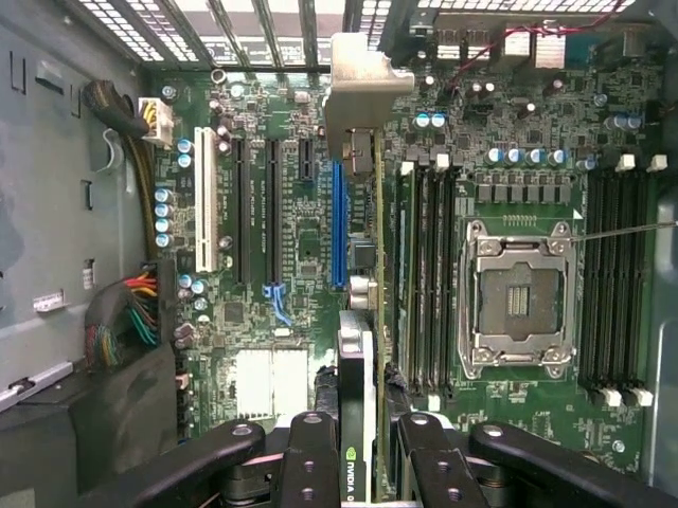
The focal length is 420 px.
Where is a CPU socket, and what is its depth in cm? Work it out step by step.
Pixel: (516, 279)
Endpoints: (514, 366), (518, 236)
Size in the image = √((518 - 514)² + (366 - 236)²) = 130 px
Physical size ≈ 8.4 cm
Distance from the camera = focal length · physical size / size in the image = 420 · 8.4 / 130 = 27.1 cm
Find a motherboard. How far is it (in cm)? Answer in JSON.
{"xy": [516, 314], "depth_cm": 26.9}
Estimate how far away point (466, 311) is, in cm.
26.7
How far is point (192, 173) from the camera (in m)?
0.26
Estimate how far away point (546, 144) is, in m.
0.27
